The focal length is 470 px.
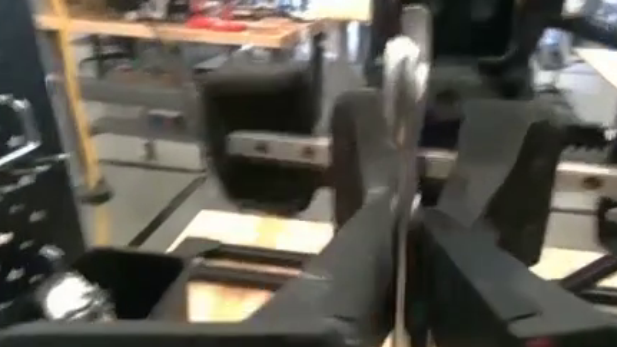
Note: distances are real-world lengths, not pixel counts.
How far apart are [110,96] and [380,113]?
2.526 metres

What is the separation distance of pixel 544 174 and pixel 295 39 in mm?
2025

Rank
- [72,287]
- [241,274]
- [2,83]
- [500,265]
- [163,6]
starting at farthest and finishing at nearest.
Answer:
1. [163,6]
2. [241,274]
3. [2,83]
4. [72,287]
5. [500,265]

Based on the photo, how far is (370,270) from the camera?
7.4 cm

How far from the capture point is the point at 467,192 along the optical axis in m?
0.121

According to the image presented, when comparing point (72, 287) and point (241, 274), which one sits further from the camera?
point (241, 274)

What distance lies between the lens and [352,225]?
0.094 meters

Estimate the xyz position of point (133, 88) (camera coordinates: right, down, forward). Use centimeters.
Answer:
(-86.3, -42.7, 239.8)

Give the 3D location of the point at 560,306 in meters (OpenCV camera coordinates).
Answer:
(0.034, 0.018, 0.060)

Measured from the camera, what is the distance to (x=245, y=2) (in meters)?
2.102

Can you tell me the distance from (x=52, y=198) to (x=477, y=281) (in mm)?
315

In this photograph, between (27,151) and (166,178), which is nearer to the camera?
(27,151)

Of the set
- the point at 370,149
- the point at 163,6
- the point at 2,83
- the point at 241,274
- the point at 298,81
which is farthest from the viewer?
the point at 163,6

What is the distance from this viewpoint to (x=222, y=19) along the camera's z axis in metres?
2.111

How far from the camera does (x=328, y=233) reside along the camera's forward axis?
78.5 centimetres

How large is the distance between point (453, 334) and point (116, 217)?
2622 mm

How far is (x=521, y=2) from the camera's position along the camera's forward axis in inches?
5.71

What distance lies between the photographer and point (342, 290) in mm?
67

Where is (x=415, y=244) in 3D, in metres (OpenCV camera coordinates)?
(0.024, 0.016, 0.101)

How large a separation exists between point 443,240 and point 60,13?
250.6 centimetres

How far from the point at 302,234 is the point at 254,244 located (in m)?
0.081

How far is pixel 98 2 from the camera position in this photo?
2173 mm

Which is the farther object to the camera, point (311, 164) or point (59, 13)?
point (59, 13)
